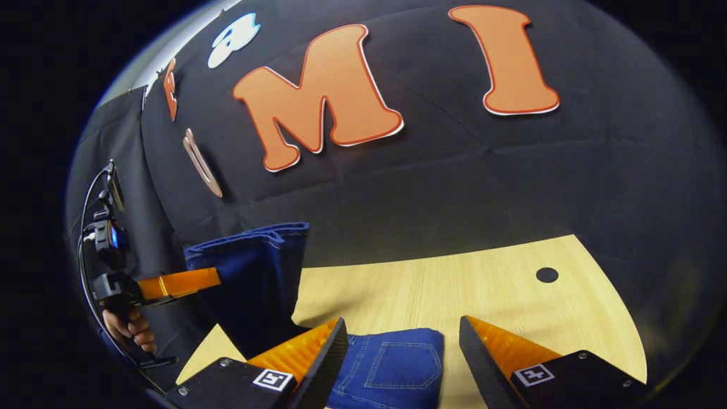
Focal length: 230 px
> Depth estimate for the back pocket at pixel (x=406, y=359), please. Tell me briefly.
About 0.293m from the camera.
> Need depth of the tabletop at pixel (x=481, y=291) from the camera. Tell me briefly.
Close to 0.398m.
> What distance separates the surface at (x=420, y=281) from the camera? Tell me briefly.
It's roughly 0.510m from the lens.
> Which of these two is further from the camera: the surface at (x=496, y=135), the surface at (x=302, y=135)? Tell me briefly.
The surface at (x=302, y=135), by depth.
